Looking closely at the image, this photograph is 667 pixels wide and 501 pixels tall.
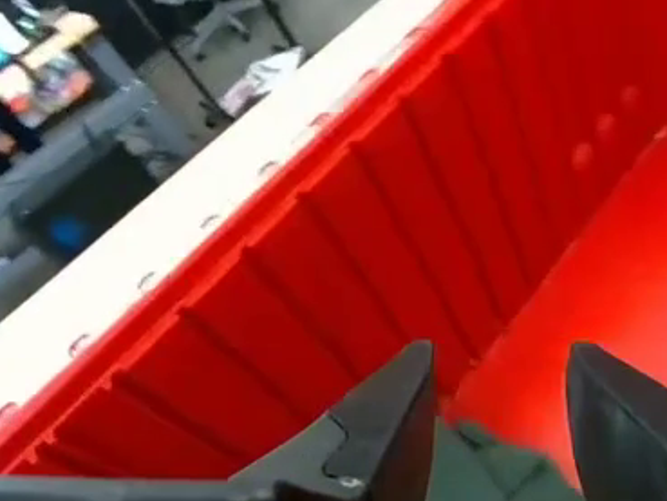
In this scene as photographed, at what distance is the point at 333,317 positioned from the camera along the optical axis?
26.0 cm

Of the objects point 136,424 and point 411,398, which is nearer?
point 411,398

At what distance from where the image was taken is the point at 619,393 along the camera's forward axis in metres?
0.08

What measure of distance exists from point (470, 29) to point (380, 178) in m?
0.07

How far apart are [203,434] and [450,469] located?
0.13m

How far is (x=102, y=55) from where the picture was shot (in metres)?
2.53

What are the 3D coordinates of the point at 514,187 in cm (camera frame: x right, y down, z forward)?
(10.0, -3.5, 31.4)

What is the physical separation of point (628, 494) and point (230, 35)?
3.74m

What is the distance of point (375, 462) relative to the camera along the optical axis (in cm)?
6.2

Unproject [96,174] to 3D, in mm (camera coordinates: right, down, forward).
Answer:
(-864, -280, 2366)

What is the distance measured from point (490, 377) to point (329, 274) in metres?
0.16

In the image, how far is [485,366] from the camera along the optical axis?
35.5 centimetres

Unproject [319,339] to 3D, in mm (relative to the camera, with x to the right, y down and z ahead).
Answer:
(-5, 39, 259)

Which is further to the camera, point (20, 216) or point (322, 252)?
point (20, 216)

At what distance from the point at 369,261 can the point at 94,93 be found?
2.59m

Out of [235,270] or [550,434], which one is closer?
[235,270]

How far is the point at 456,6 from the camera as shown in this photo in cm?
24.3

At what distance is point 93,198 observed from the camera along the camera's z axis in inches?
93.46

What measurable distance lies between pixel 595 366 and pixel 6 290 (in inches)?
108.79

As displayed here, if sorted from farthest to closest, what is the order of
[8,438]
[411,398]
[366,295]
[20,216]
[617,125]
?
[20,216]
[617,125]
[366,295]
[8,438]
[411,398]

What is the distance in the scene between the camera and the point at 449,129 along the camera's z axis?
0.858ft

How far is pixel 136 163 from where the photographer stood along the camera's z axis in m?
2.44

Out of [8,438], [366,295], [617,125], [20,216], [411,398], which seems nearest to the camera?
[411,398]
